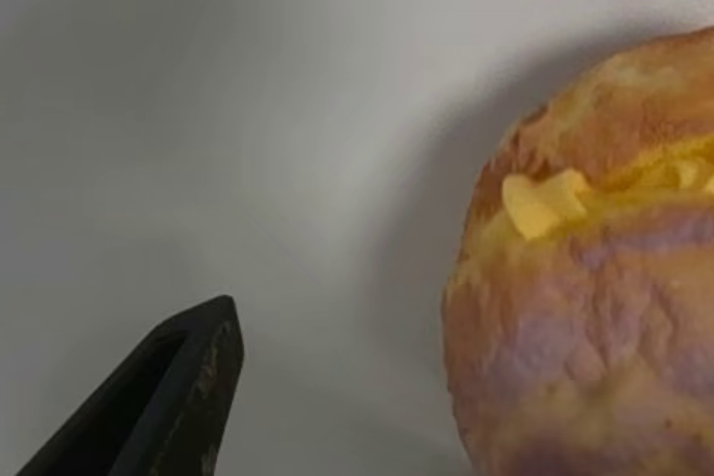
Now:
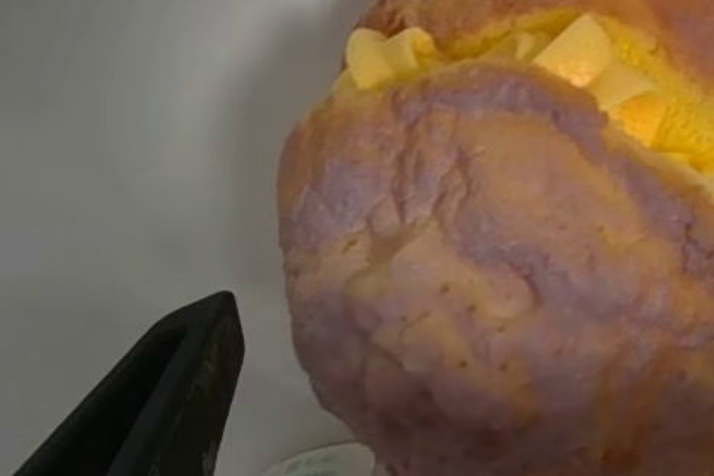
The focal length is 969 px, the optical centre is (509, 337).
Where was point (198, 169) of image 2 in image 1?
[343, 213]
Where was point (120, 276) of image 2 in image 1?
[254, 311]
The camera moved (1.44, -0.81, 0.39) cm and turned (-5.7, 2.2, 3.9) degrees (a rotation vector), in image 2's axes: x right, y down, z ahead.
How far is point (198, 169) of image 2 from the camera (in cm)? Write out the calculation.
In image 1: (343, 213)
Lens distortion: small
With the camera's turn undone = (343, 213) rotated by (5.7, -2.2, -3.9) degrees = (290, 125)
Parallax in x = 290 − 198 = 92 px
Pixels from centre = 290 − 509 = -219 px
Depth = (focal length × move right − pixels from centre × move ahead) / parallax = (969 × 1.44 − (-219) × 0.39) / 92 = (1395.36 − (-85.41)) / 92 = 1480.77 / 92 = 16.1 cm
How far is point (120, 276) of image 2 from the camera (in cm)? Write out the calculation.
In image 1: (254, 311)
Lens distortion: small
With the camera's turn undone = (254, 311) rotated by (5.7, -2.2, -3.9) degrees = (207, 232)
Parallax in x = 207 − 120 = 87 px
Pixels from centre = 207 − 509 = -302 px
Depth = (focal length × move right − pixels from centre × move ahead) / parallax = (969 × 1.44 − (-302) × 0.39) / 87 = (1395.36 − (-117.78)) / 87 = 1513.14 / 87 = 17.4 cm
